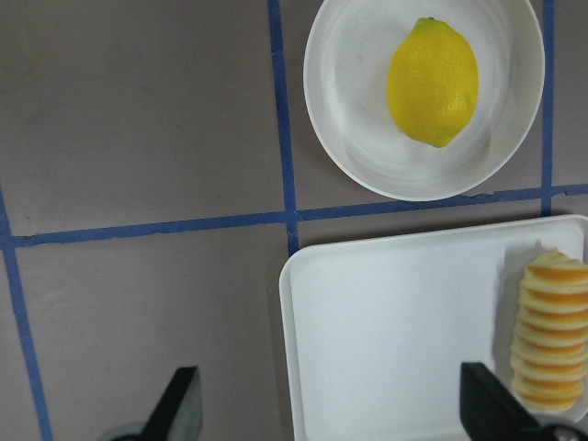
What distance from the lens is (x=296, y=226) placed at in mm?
375

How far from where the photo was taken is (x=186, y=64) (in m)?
0.340

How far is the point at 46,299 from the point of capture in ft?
1.199

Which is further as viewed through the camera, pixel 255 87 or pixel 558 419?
pixel 558 419

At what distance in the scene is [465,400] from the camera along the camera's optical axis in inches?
5.53

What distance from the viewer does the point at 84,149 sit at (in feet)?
1.130

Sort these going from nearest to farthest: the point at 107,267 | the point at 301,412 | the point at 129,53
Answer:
the point at 129,53
the point at 107,267
the point at 301,412

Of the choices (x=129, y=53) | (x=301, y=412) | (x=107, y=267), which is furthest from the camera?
(x=301, y=412)

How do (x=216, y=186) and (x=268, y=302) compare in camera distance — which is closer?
(x=216, y=186)

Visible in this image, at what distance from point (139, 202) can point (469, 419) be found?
0.300 m

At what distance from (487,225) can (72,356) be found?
389 mm

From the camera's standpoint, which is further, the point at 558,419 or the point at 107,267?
the point at 558,419

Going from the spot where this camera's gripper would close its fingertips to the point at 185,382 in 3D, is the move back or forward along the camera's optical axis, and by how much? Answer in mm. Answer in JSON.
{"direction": "back", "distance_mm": 27}

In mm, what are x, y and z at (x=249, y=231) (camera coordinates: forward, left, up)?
(372, 40, -10)

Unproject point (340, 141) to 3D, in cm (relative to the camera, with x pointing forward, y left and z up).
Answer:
(35.3, -3.7, 6.6)

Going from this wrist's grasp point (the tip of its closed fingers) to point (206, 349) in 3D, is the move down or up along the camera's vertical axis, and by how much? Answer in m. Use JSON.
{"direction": "down", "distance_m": 0.060}

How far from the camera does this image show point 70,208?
1.156 feet

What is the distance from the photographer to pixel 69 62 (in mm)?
331

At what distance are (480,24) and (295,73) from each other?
0.518 feet

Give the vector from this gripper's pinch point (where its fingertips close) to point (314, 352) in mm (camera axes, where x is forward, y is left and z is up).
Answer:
(237, -6, -65)

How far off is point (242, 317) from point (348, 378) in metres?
0.119

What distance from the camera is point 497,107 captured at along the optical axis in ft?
1.199

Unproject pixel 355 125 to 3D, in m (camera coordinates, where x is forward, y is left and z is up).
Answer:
(0.357, -0.049, 0.080)

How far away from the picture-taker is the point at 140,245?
364mm

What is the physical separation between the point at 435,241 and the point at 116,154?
28.4cm

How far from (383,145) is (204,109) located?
152 millimetres

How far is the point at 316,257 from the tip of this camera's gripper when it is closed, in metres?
0.220
